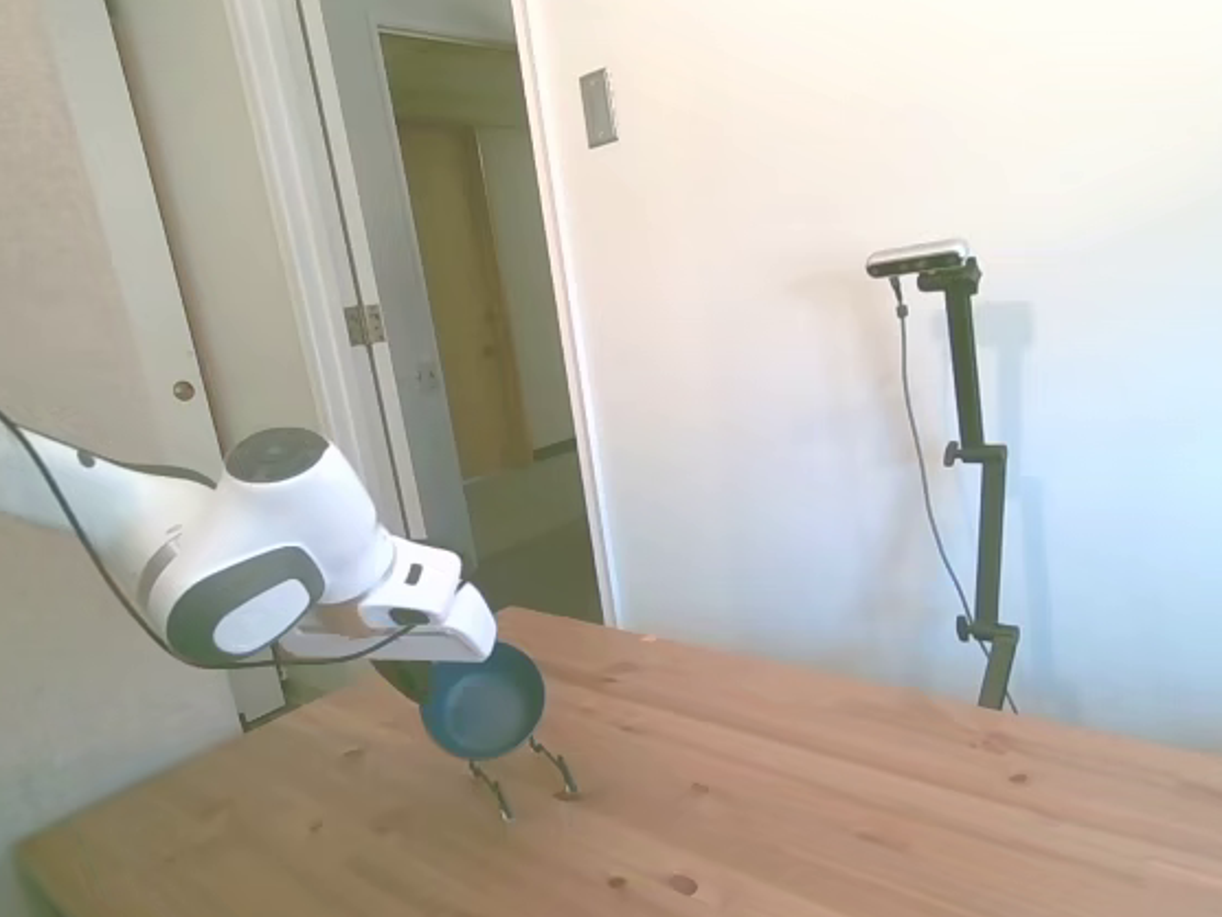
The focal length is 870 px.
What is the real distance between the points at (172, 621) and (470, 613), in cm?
23.2
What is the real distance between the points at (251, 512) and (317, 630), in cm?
20.4
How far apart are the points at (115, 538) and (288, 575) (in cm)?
14.0
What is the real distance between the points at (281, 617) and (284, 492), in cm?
9.3
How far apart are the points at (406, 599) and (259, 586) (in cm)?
12.7
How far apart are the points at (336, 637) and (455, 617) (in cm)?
12.7
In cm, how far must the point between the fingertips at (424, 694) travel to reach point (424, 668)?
5.0
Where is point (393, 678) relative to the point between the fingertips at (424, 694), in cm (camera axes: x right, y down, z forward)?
-1.9, -2.4, -4.2
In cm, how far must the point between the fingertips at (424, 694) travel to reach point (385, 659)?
8.6
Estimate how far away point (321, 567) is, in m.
0.65
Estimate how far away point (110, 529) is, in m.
0.63
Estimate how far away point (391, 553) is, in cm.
71.0
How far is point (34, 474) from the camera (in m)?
0.57
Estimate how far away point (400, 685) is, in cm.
84.0
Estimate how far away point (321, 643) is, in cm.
78.3
